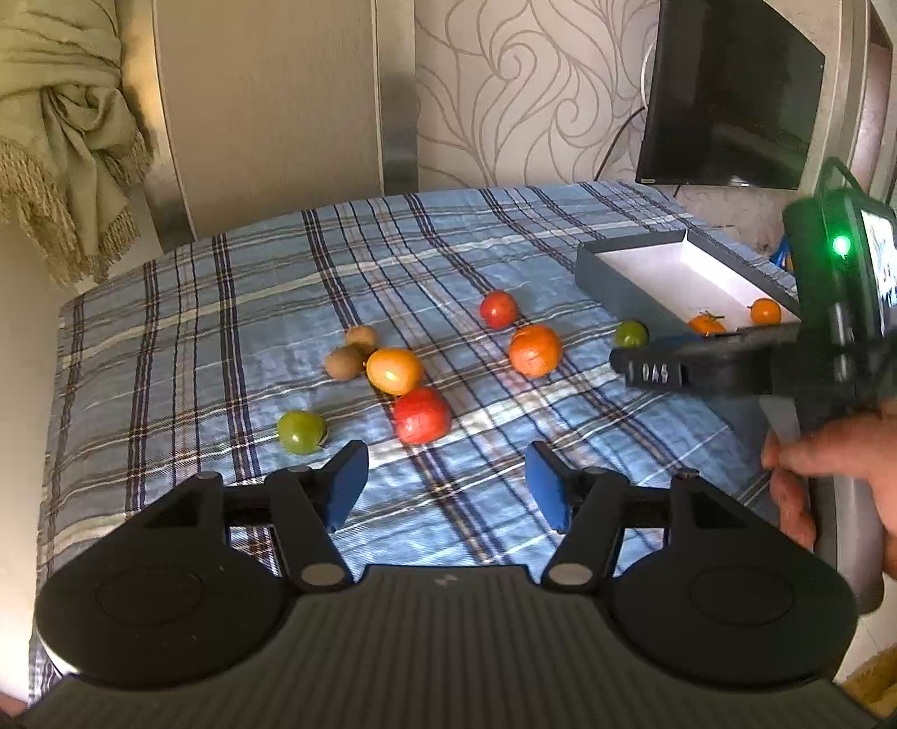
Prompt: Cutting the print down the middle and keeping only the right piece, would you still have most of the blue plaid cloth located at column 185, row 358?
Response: no

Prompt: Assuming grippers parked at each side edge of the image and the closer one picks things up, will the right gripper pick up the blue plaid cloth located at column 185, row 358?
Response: no

